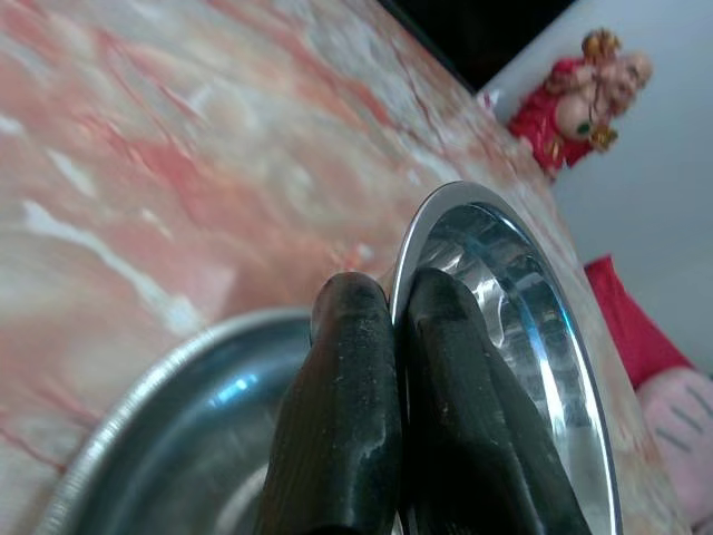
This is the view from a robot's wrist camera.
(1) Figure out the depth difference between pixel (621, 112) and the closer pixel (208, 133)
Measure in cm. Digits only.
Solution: 110
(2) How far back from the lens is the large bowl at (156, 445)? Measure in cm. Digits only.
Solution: 13
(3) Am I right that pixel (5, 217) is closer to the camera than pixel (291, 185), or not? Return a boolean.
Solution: true
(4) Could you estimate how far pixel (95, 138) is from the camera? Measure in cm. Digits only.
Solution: 20
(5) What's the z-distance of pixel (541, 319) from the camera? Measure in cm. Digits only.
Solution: 19
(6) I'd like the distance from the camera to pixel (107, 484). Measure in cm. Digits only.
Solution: 11
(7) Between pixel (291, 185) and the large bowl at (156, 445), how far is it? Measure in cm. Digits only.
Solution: 18
